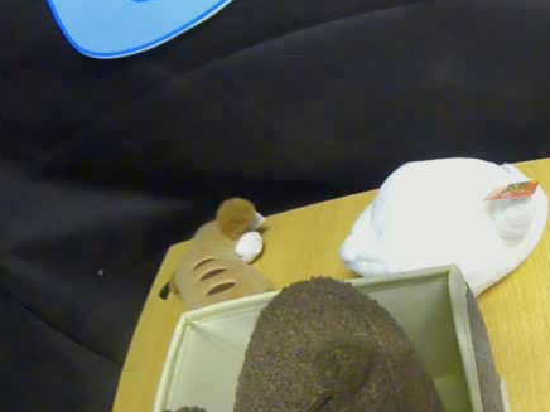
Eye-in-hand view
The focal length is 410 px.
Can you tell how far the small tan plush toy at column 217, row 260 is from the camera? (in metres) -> 0.506m
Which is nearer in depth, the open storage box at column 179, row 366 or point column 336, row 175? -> the open storage box at column 179, row 366
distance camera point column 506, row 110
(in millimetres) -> 485mm
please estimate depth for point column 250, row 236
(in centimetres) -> 57.0cm
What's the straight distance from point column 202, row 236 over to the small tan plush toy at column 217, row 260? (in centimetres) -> 9.1cm
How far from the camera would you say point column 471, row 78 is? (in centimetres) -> 47.2cm
